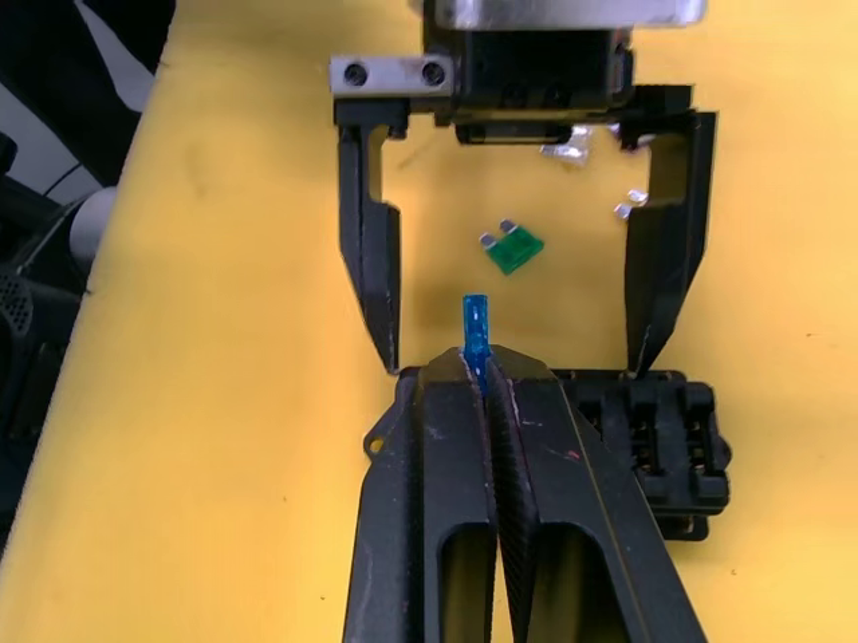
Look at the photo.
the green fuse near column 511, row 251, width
~18 mm
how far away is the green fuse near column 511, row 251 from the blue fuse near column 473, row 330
~100 mm
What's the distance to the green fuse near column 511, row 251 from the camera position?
~195 mm
